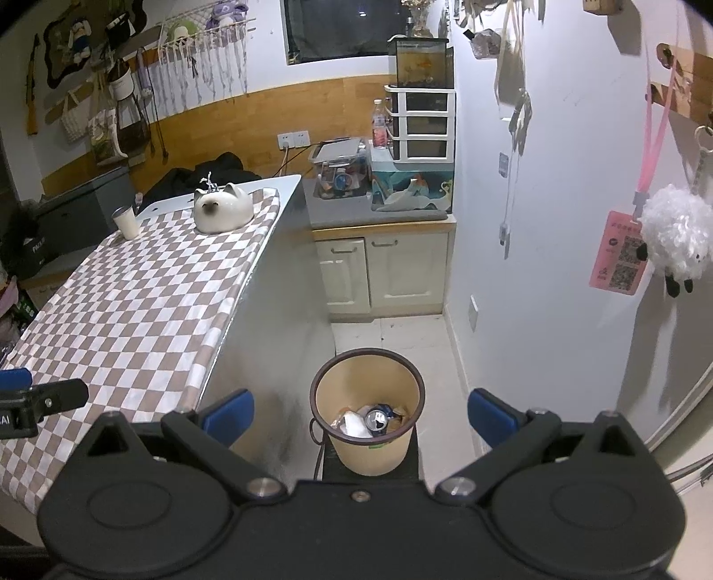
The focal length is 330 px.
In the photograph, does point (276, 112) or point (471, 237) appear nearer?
point (471, 237)

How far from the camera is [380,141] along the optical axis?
1.32m

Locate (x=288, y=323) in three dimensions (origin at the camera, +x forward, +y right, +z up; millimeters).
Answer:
(849, -198, -37)

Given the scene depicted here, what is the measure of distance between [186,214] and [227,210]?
0.27 metres

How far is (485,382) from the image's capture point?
39.08 inches

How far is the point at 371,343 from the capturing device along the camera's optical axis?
4.926ft

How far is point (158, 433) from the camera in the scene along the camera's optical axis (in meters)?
0.08

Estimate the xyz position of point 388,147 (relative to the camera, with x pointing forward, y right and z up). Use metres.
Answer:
(1.298, 0.104, 0.694)

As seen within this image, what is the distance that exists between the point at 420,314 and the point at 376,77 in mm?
1225

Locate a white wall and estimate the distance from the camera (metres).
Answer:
(557, 268), 0.523 metres

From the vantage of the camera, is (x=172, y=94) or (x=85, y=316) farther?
(x=172, y=94)

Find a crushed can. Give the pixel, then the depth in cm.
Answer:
(378, 420), 80.3 cm

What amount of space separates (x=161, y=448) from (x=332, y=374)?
27.53 inches

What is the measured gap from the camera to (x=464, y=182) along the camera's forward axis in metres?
1.07

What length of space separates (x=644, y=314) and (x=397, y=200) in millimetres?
1077

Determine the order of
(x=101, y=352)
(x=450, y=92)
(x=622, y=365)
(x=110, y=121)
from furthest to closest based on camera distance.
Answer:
(x=110, y=121), (x=450, y=92), (x=101, y=352), (x=622, y=365)

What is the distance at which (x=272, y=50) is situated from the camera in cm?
125.6

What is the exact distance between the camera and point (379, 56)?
51.62 inches

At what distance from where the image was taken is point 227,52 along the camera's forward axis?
1.23m

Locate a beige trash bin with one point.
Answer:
(370, 451)
